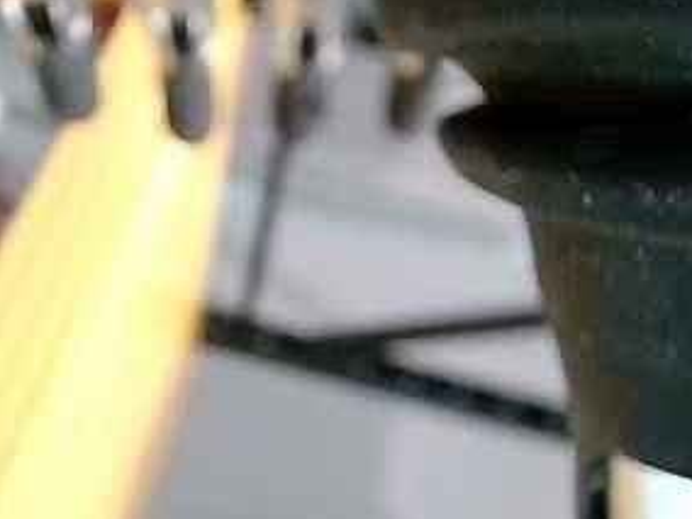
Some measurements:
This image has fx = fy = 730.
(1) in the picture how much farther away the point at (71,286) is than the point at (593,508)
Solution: 21.3 cm.
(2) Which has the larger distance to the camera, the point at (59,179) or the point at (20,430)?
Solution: The point at (59,179).
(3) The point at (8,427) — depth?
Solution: 24.8 cm.
